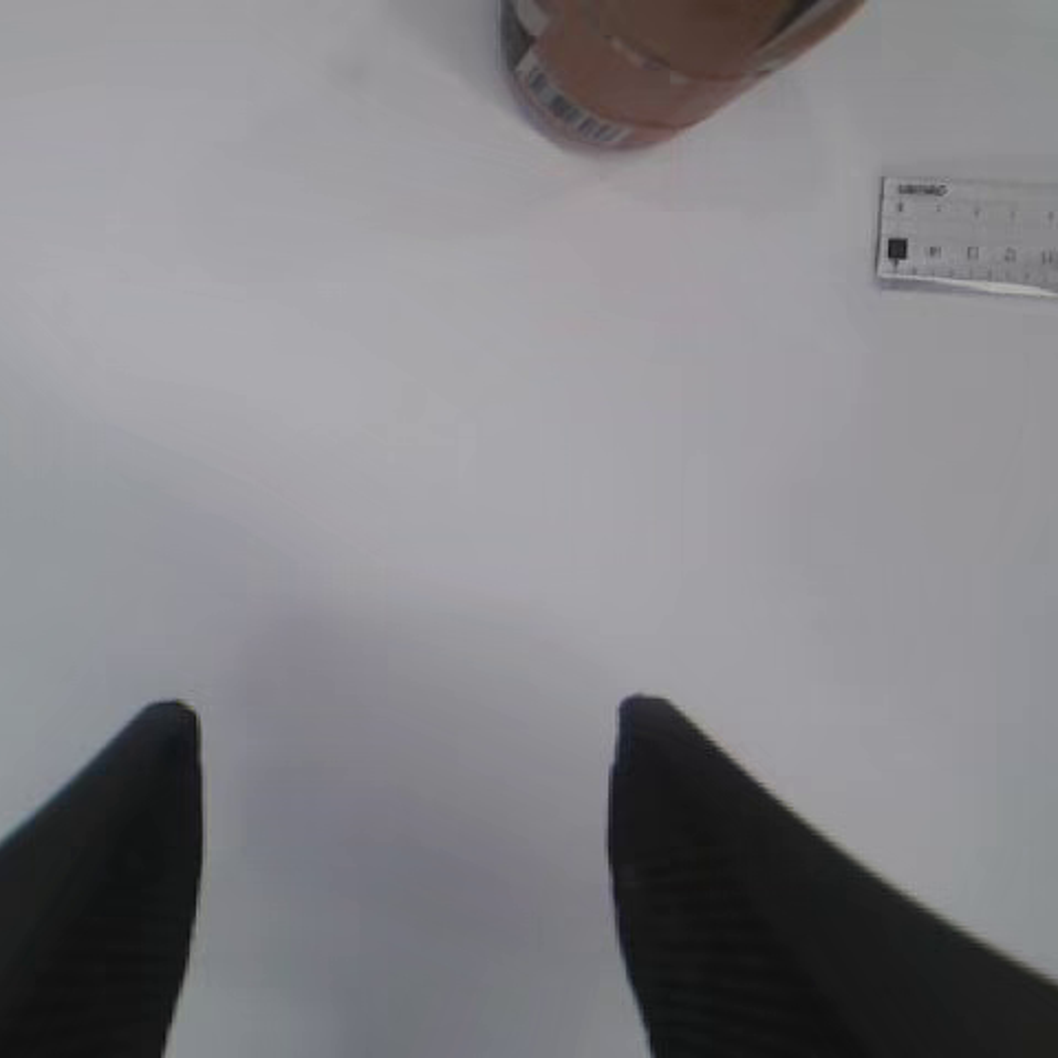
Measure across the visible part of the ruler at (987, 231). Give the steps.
Real size ≈ 2.8 cm
Endpoints: (984, 291), (990, 180)
Apparent size = √((990 - 984)² + (291 - 180)²) = 111 px
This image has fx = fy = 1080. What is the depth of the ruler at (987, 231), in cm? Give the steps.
Distance from the camera = focal length × real size / apparent size = 1080 × 2.8 / 111 = 27.2 cm
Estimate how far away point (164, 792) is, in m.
0.10
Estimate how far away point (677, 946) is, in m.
0.10
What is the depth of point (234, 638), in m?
0.25
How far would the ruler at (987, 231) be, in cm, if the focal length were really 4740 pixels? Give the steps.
Distance from the camera = focal length × real size / apparent size = 4740 × 2.8 / 111 = 119.6 cm
